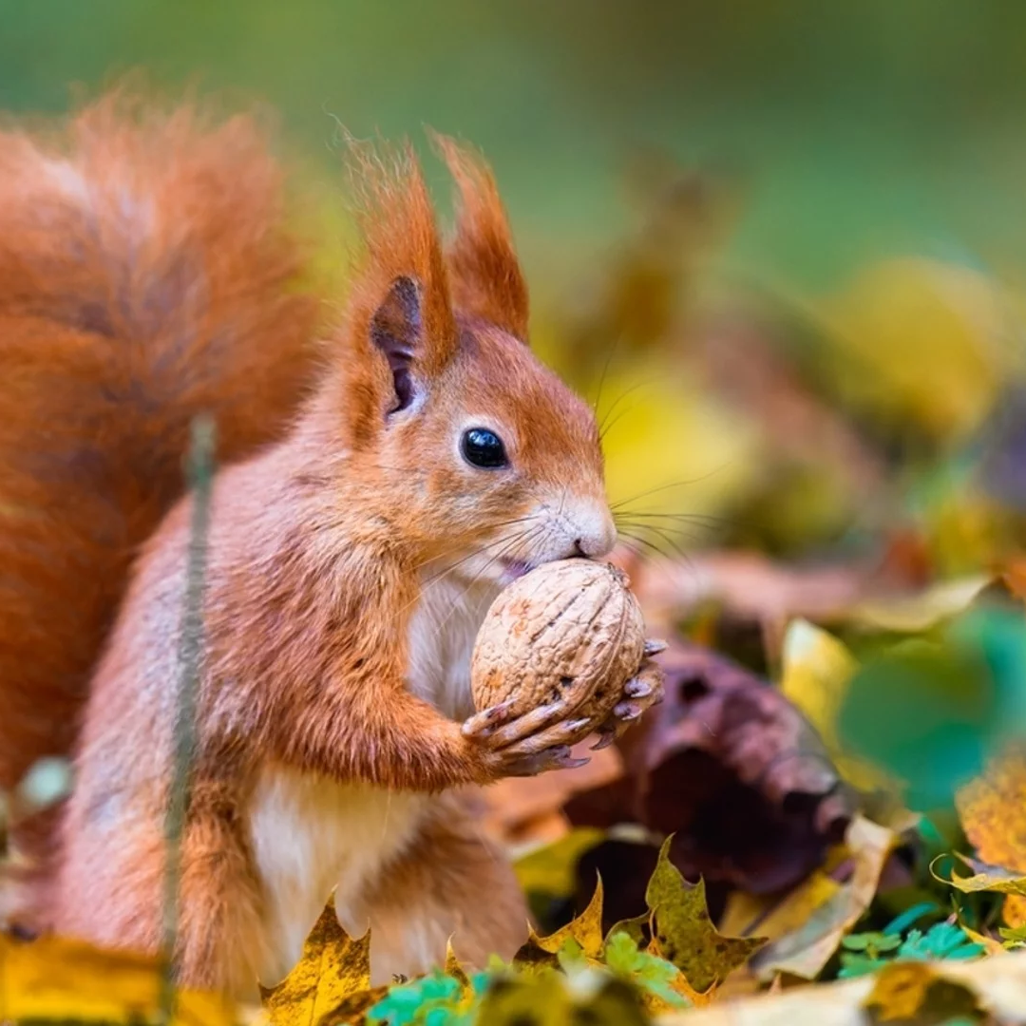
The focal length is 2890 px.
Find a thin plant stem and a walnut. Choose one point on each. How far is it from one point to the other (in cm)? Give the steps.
Thin plant stem: pixel (188, 701), depth ~ 56.5 cm
Walnut: pixel (560, 639), depth ~ 60.4 cm
Difference in the image plane ~ 7.4 cm
Depth difference = 60.4 - 56.5 = 3.9 cm
Straight-line distance = sqrt(difference in the image plane**2 + depth difference**2) = sqrt(7.4**2 + 3.9**2) = 8.4 cm
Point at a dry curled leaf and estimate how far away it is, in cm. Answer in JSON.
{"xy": [985, 980], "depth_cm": 54.7}
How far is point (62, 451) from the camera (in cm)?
71.0
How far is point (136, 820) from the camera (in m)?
0.64
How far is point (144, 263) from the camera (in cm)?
71.7
